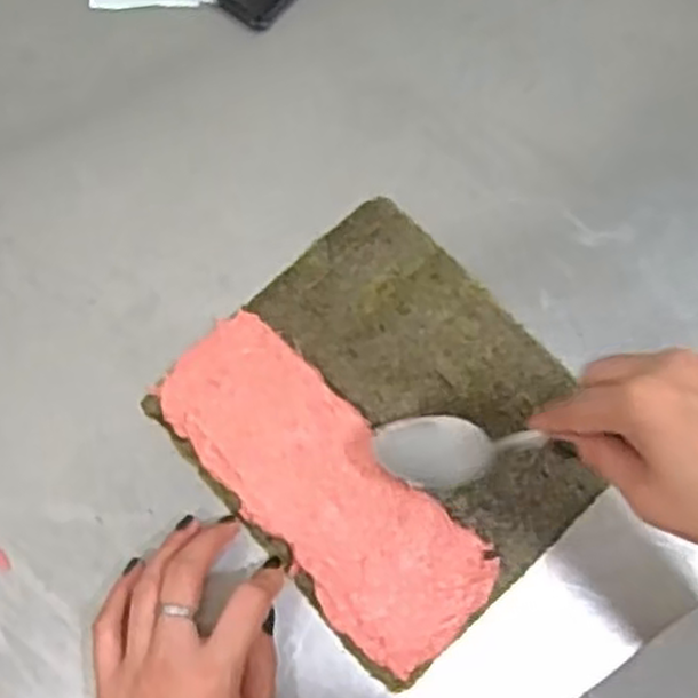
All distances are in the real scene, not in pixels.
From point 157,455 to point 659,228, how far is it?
0.32 metres

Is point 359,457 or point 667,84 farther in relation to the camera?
point 667,84

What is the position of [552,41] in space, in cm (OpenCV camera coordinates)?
(12.7, -19.3, 56.9)

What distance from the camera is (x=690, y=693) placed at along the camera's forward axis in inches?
49.13

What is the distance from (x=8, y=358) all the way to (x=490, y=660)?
291mm

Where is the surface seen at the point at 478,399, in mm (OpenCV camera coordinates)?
(69, 27, 493)

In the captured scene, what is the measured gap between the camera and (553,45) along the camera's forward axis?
0.57 meters

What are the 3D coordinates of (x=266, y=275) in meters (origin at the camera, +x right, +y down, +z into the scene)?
(-0.046, -0.041, 0.501)

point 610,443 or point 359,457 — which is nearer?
point 610,443

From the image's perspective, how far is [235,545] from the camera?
463mm

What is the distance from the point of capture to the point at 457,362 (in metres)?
0.50

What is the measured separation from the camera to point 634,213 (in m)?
0.54

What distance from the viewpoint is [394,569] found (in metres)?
0.46

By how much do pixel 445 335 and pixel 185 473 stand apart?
159 mm

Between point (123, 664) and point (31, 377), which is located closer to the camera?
point (123, 664)

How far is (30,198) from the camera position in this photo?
50.2 cm

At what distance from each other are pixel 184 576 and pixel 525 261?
258mm

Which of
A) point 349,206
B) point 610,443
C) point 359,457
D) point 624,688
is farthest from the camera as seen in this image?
point 624,688

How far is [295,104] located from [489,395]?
205mm

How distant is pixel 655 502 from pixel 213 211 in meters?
0.28

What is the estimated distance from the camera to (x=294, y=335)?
1.611ft

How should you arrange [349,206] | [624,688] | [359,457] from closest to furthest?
[359,457], [349,206], [624,688]

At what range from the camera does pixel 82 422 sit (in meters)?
0.47
